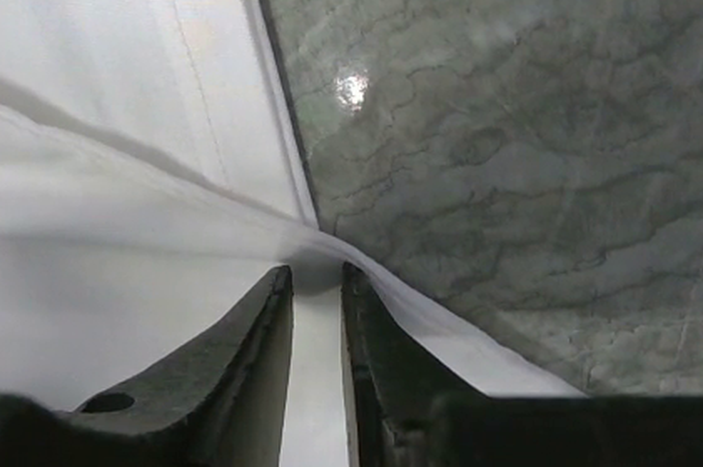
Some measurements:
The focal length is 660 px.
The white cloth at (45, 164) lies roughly 7.0 cm from the fingertips.
